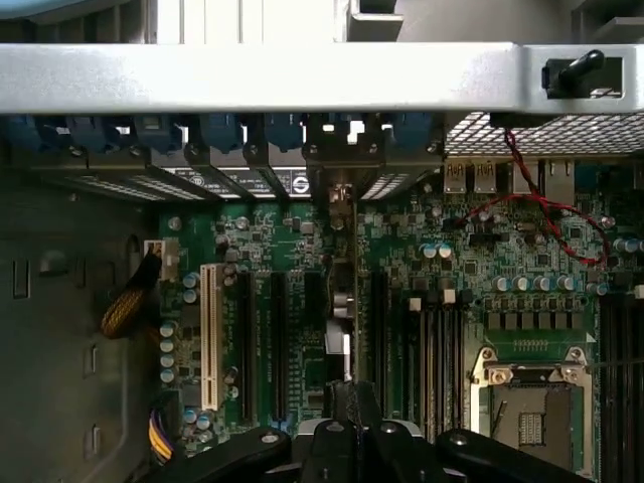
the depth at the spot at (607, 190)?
245mm
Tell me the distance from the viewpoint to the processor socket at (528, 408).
245mm
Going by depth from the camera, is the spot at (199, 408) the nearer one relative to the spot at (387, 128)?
nope
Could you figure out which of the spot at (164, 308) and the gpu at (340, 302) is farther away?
the spot at (164, 308)
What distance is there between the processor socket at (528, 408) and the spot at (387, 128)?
208mm
